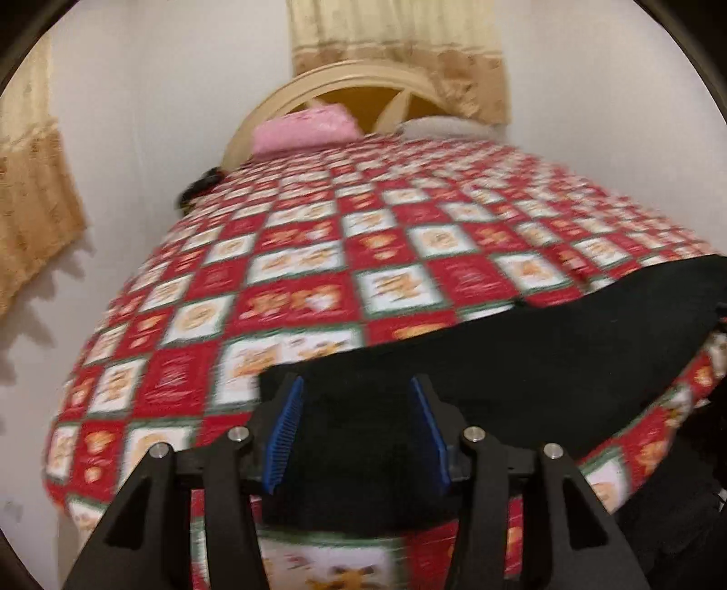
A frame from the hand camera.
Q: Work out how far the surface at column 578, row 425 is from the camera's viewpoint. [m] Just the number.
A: 0.144
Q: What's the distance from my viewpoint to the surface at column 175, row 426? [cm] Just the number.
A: 19.3
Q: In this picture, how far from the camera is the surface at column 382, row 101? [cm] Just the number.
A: 138.2
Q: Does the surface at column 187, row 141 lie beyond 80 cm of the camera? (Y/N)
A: Y.
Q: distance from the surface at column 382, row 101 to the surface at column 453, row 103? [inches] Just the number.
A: 19.0
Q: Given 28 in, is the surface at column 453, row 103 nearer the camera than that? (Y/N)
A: N.
